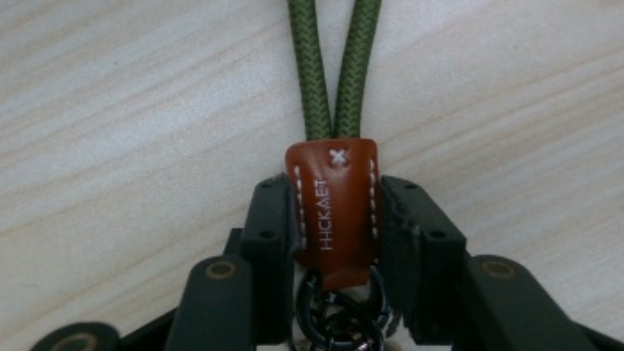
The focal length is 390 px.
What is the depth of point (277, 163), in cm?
11.2
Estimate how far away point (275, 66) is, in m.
0.111
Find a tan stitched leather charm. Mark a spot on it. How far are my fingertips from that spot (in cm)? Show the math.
Where the fingertips would meet: at (337, 205), depth ≈ 11.4 cm
Tan stitched leather charm: at (332, 166), depth ≈ 8.8 cm
Forward = object depth - fingertip depth = 8.8 - 11.4 = -2.6 cm
Right of the fingertips ≈ -0.3 cm
Down from the fingertips ≈ -1.1 cm
Total distance = sqrt(forward^2 + right^2 + down^2) = sqrt((-2.6)^2 + (-0.3)^2 + (-1.1)^2) = 2.8 cm
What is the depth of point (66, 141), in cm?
11.4
